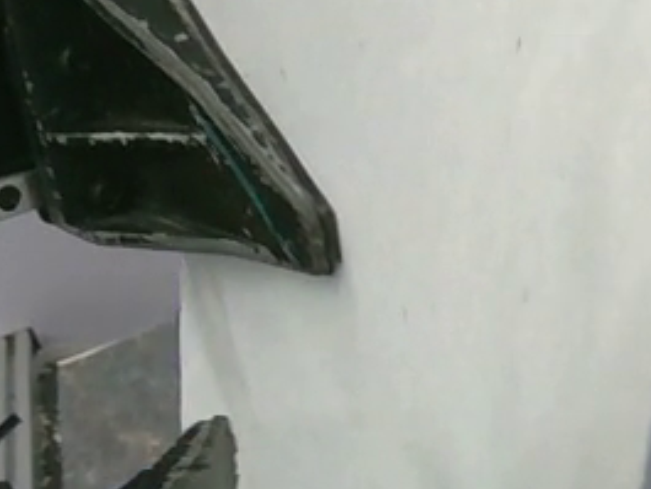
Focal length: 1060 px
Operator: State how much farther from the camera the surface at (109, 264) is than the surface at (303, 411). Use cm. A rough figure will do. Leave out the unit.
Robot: 67
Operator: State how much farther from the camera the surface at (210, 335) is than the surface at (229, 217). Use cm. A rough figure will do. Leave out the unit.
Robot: 3
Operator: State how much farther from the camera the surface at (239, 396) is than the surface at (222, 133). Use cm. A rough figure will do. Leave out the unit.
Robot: 3
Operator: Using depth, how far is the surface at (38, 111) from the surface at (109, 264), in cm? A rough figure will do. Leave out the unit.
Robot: 66
